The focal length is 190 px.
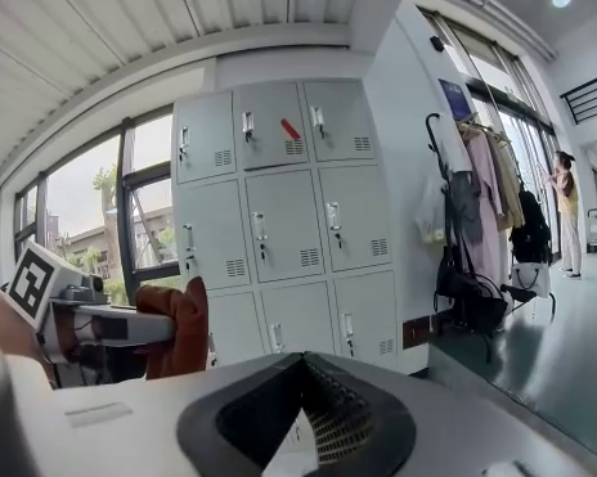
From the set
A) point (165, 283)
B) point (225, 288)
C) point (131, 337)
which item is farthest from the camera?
point (165, 283)

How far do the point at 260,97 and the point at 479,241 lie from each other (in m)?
1.467

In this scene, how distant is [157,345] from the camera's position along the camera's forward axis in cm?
14.4

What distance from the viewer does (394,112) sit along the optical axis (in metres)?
1.309

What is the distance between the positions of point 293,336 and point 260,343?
145mm

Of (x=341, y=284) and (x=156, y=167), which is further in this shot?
(x=156, y=167)

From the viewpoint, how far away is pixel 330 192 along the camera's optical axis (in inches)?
30.45

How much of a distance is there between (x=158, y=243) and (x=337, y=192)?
5.102 feet

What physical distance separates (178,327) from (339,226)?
687 millimetres

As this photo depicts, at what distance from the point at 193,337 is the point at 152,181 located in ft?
6.368

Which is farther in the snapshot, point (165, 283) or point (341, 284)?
point (165, 283)

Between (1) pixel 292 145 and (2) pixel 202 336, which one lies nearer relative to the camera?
(2) pixel 202 336

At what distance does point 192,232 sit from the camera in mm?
741

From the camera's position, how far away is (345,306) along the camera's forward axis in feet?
2.456

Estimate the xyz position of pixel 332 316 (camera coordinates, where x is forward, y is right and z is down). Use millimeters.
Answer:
(744, 140, 321)

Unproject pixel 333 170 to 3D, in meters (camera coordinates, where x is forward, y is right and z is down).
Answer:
(0.780, 0.145, -0.283)

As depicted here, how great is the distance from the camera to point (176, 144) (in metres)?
0.761

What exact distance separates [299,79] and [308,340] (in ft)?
3.906

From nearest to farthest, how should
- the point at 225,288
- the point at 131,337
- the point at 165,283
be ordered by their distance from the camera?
the point at 131,337
the point at 225,288
the point at 165,283

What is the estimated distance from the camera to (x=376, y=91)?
1.322m

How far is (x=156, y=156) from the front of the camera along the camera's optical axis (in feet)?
5.066

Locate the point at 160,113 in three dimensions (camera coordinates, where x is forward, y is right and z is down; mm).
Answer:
(1567, -1386, -1292)

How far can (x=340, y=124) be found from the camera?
795 mm
